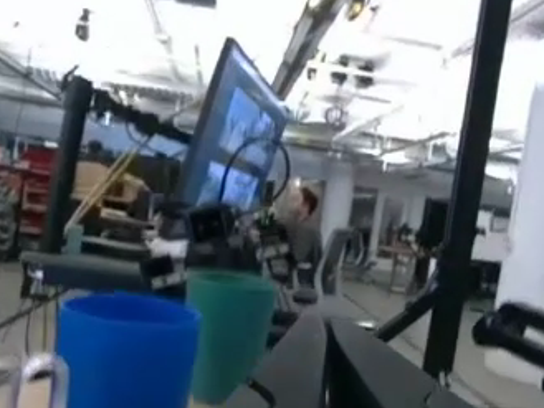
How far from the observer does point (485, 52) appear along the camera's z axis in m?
0.812

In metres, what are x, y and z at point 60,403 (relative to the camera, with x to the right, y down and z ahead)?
(-0.113, 0.107, 0.279)

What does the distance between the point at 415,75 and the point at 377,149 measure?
2.563 ft

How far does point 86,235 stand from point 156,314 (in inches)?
40.45

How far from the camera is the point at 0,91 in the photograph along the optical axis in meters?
5.430

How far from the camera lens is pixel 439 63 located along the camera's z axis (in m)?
5.019

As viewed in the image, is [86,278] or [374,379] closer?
[374,379]

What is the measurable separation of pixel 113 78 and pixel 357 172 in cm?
256.7

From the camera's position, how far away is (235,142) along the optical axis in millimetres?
1257

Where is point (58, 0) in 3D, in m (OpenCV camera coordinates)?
(-1.903, -1.807, 4.922)

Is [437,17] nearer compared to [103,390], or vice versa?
[103,390]

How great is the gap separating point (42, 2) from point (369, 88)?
311.6 cm

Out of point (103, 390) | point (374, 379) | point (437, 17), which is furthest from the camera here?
point (437, 17)

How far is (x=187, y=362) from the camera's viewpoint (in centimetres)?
33.0

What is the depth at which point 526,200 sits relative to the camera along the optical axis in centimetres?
386.1

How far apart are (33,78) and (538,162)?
4.640 m

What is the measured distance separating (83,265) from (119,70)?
15.085ft

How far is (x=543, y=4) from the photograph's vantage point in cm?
358.7

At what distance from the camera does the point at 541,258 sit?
372.6cm

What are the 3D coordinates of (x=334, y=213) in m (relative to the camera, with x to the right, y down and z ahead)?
(0.609, 0.103, 5.206)

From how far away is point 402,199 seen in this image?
204.75 inches

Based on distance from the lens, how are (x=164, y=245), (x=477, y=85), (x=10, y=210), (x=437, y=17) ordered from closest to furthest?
(x=164, y=245), (x=477, y=85), (x=437, y=17), (x=10, y=210)
